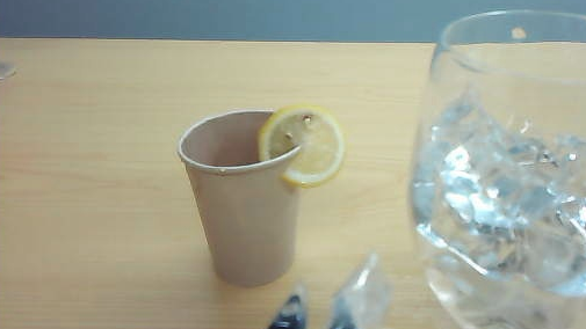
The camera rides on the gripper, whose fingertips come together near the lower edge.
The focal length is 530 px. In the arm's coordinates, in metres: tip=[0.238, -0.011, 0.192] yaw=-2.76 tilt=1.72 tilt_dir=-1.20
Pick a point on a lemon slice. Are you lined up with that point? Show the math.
Lemon slice: pixel (302, 146)
Spot straight below the gripper: below the picture
Offset right in the picture ≈ -0.031 m
Offset up in the picture ≈ 0.201 m
Picture right, in the arm's axes = (cos(yaw), sin(yaw)) = (cos(-2.76), sin(-2.76)) = (-0.928, -0.372)
Picture up, in the arm's axes = (-sin(yaw), cos(yaw)) = (0.372, -0.928)
Move = offset right * picture right + offset up * picture up = -0.031 * (-0.928, -0.372) + 0.201 * (0.372, -0.928) = (0.104, -0.175) m
Target = tip + move = (0.238, -0.011) + (0.104, -0.175) = (0.342, -0.186) m
Length of the move = sqrt(0.104^2 + (-0.175)^2) = 0.204 m
Lined up (within 0.02 m)? 0.204 >= 0.02, so no
